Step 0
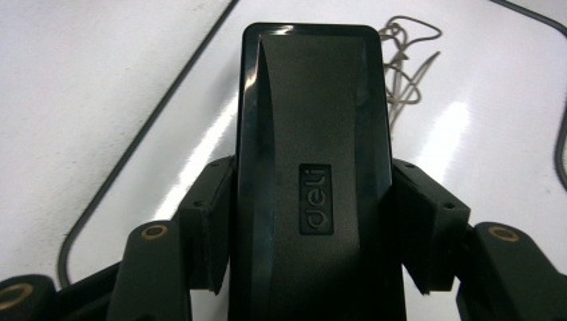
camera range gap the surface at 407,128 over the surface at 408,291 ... 2.2 cm.
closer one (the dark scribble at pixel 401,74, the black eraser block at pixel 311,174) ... The black eraser block.
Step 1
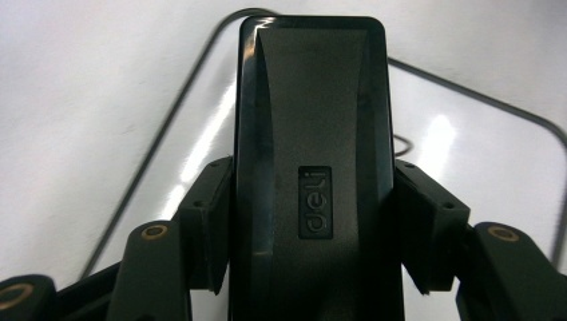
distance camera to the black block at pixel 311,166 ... 7.8 cm.
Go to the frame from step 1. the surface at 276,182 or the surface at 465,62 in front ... The surface at 276,182.
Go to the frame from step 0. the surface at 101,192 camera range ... 11.5 cm.
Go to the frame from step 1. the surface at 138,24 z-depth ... 13.5 cm.
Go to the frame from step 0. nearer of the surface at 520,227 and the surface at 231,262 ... The surface at 231,262.
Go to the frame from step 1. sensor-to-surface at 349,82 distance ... 8.3 cm.
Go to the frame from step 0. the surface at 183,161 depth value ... 11.9 cm.
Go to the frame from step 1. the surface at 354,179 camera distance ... 7.8 cm.
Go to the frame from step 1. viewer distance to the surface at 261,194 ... 7.6 cm.
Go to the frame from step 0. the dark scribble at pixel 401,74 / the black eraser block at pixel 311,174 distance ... 8.2 cm.
